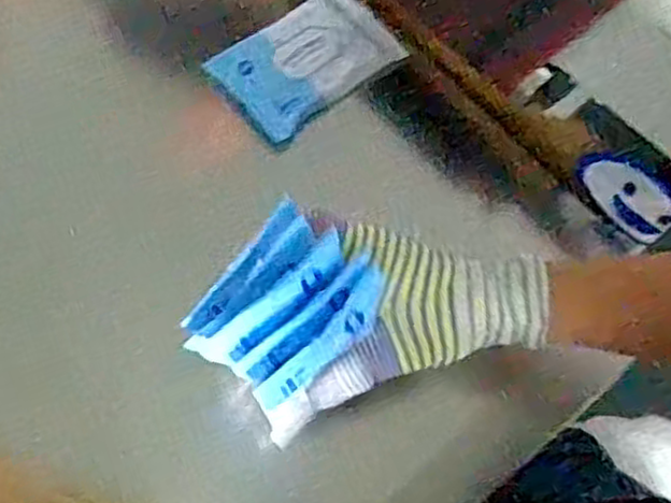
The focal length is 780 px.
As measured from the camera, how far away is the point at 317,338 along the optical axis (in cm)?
39.7

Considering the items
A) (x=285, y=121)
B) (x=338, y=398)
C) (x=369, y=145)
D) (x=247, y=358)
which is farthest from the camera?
(x=369, y=145)

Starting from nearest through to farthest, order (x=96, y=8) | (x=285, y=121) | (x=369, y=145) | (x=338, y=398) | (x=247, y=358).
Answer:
1. (x=247, y=358)
2. (x=338, y=398)
3. (x=285, y=121)
4. (x=369, y=145)
5. (x=96, y=8)

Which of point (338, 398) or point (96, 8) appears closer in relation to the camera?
point (338, 398)

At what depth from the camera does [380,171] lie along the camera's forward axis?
2.238 feet

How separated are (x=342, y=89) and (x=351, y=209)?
5.24 inches

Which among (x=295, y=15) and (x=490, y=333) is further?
(x=295, y=15)

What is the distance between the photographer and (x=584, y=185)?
0.586 metres

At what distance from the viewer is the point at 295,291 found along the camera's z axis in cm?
39.6

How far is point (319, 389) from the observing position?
445 mm

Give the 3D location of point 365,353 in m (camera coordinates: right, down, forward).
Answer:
(0.015, 0.054, 0.435)

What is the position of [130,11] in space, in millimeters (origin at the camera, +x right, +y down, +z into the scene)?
(-265, -312, 976)

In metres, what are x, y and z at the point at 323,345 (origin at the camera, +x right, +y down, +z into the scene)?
(-0.007, 0.047, 0.399)

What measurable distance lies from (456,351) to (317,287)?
0.322 feet

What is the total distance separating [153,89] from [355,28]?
0.500m

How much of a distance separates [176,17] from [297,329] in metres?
0.664

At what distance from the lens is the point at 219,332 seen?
0.393m

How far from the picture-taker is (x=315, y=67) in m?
0.593

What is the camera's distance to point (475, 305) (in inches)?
17.70

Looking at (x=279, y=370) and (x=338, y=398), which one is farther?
(x=338, y=398)

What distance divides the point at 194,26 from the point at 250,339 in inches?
25.61

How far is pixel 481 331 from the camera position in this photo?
447 mm

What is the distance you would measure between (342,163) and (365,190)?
0.100 ft
